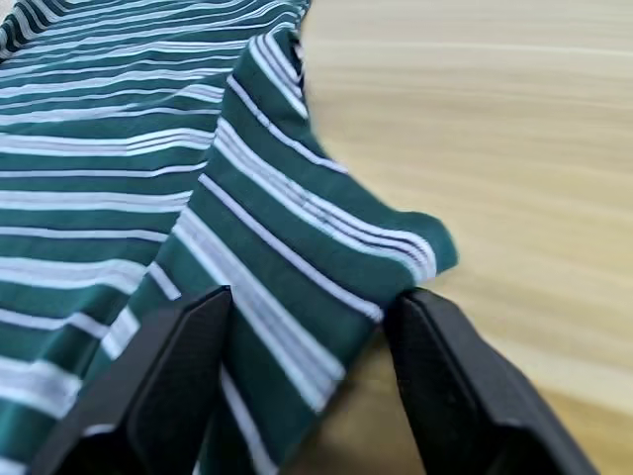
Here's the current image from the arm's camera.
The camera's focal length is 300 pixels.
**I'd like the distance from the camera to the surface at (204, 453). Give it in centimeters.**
8.3 cm

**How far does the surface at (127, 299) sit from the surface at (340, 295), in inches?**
3.1 in

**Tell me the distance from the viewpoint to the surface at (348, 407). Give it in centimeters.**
8.7 cm

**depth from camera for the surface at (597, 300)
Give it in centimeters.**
9.2 cm

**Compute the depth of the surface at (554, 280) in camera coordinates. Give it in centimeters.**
9.7 cm

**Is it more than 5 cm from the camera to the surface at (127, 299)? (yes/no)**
yes

